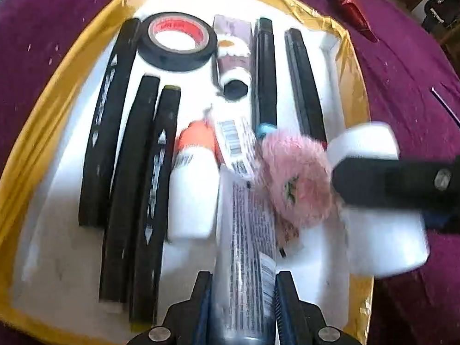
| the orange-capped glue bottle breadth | 25 mm |
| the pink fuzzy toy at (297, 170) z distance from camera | 151 mm |
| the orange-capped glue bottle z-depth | 138 mm |
